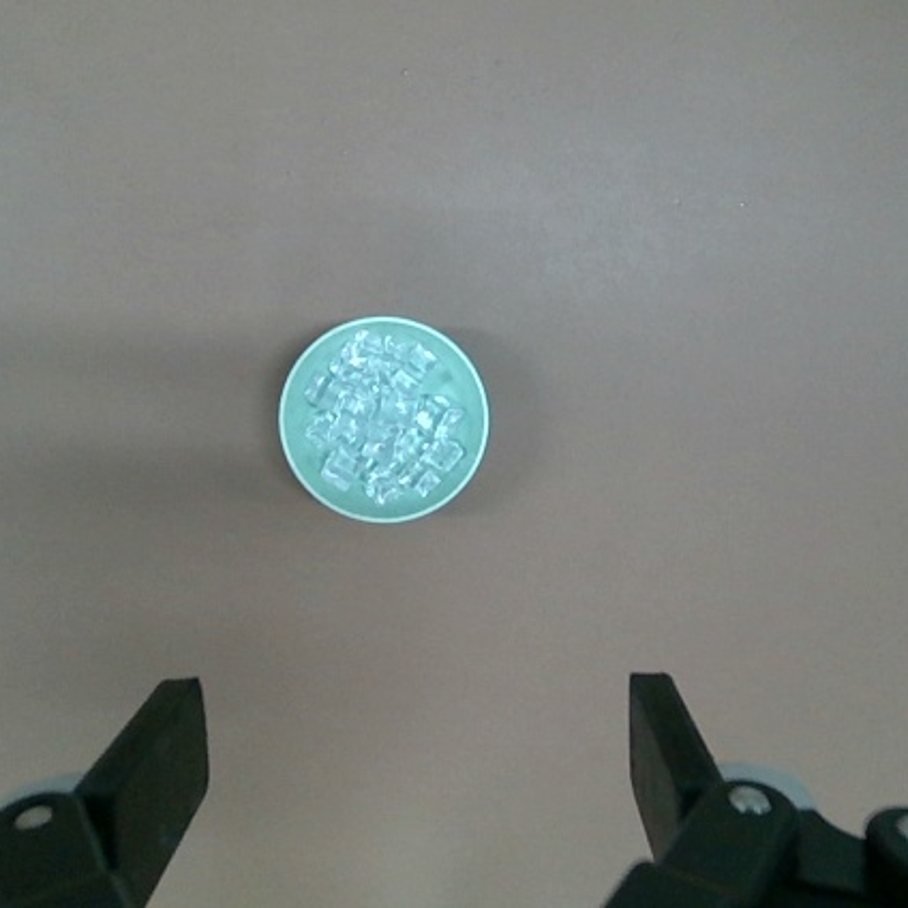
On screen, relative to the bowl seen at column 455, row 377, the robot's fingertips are lower.
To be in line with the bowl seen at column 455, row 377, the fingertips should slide 3 mm to the right.
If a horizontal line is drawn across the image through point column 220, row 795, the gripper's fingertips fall above it.
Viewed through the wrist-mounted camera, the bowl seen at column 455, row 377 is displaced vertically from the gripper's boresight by 26 mm up.
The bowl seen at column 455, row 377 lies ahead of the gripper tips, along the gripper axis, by 408 mm.
